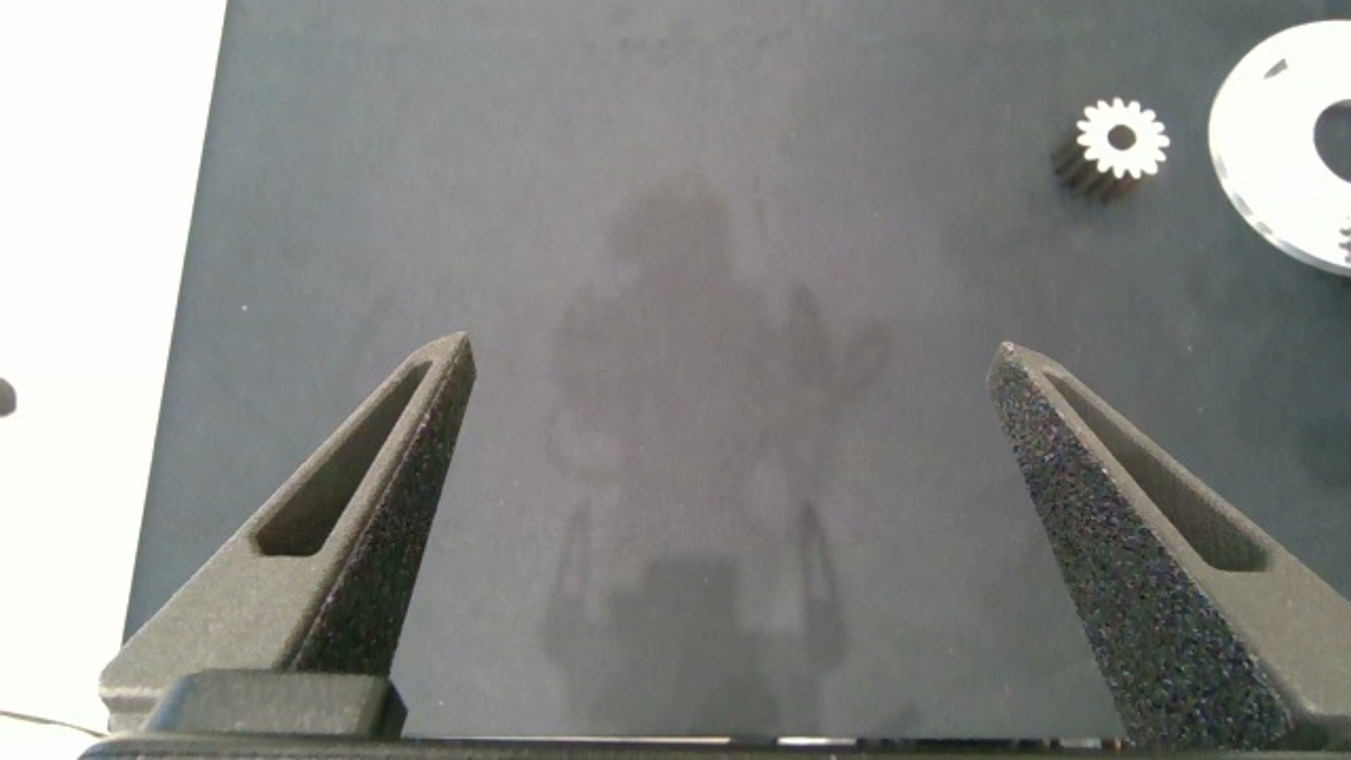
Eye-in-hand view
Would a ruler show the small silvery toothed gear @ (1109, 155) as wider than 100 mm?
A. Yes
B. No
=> B. No
